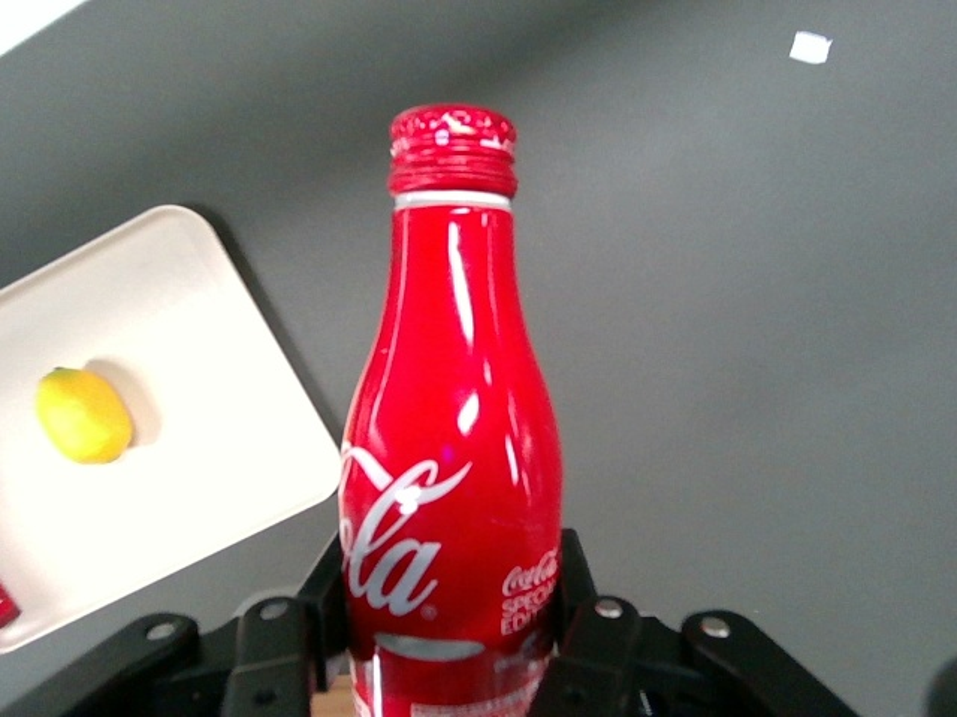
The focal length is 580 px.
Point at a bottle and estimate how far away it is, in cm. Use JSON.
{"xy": [447, 448], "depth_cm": 10.9}
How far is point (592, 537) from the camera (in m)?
0.504
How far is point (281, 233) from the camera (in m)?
0.459
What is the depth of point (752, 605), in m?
0.515
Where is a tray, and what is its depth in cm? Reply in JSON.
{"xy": [181, 448], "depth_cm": 48.8}
